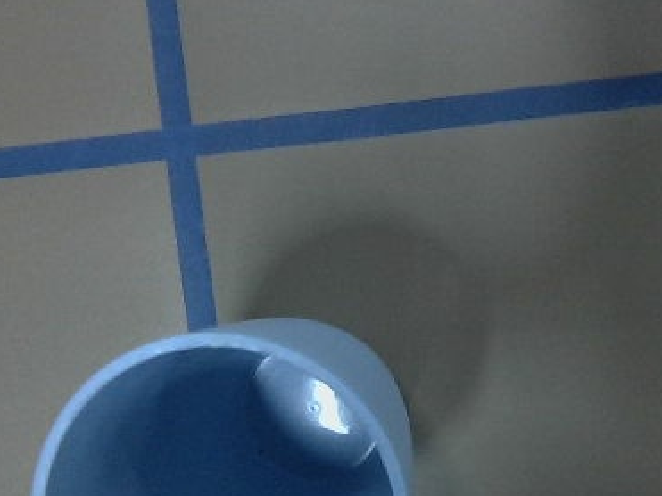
Prompt: which of the spot at pixel (602, 50) and the spot at pixel (113, 445) does the camera see from farther away
Answer in JSON.
Response: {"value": "spot at pixel (602, 50)"}

Prompt: How far away does the spot at pixel (516, 282) sit from the point where this was shot (cm)? Answer in JSON.
Response: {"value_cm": 24.7}

Prompt: I want to know how far the spot at pixel (197, 489) is from the camera. (Unit: cm) Answer in JSON.
Response: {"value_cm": 23.5}

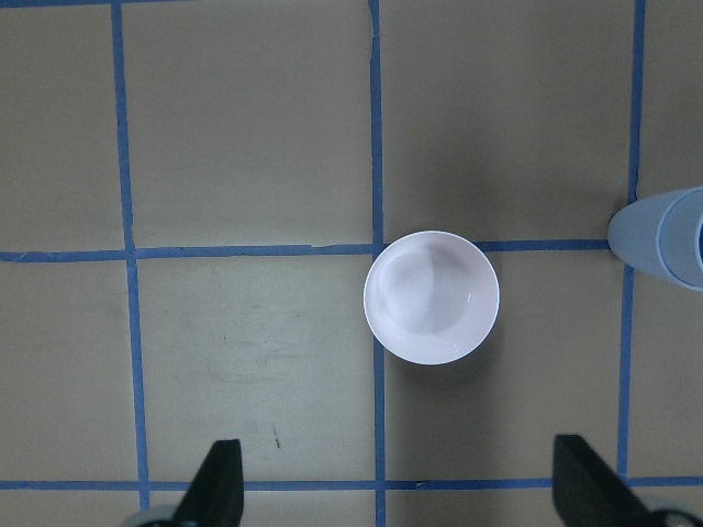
Prompt: How far away does the spot at pixel (520, 283) sit from the point where this was shot (cm)? Answer in JSON.
Response: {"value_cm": 48.8}

Prompt: I want to know how far the spot at pixel (187, 158) is from the camera. (Unit: cm) Answer in JSON.
Response: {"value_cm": 48.5}

